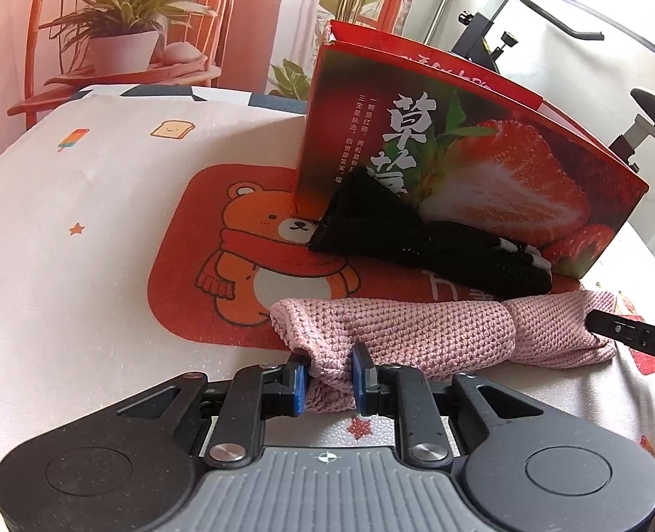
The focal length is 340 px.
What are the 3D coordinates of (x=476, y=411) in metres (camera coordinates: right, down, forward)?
(0.036, 0.035, 0.072)

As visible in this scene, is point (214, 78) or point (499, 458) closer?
point (499, 458)

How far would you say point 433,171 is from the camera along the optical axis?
21.5 centimetres

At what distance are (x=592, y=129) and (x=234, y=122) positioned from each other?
3.782ft

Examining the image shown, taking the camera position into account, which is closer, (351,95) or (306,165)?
(351,95)

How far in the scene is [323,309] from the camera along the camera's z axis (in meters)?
0.157

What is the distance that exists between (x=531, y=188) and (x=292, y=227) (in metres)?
0.180

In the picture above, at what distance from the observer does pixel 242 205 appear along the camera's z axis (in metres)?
0.249

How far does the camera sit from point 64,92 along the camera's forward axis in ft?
1.470

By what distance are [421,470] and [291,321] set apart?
95mm

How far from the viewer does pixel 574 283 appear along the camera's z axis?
0.281m

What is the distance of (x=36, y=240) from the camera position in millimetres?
176

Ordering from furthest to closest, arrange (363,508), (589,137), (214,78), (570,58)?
(570,58), (214,78), (589,137), (363,508)

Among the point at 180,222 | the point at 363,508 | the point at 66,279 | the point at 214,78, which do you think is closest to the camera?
the point at 363,508

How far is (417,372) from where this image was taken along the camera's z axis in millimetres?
99

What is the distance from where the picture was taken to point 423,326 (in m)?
0.166

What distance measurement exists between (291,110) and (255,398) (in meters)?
0.412

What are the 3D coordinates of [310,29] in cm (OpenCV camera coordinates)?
(-4.0, -55.0, 65.6)

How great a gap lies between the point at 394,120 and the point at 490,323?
0.131 metres

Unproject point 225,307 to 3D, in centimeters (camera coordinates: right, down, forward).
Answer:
(-5.6, 2.3, 18.3)

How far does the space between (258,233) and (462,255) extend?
141 millimetres

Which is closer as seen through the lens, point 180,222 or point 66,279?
point 66,279

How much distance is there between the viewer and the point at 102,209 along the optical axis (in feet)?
0.694
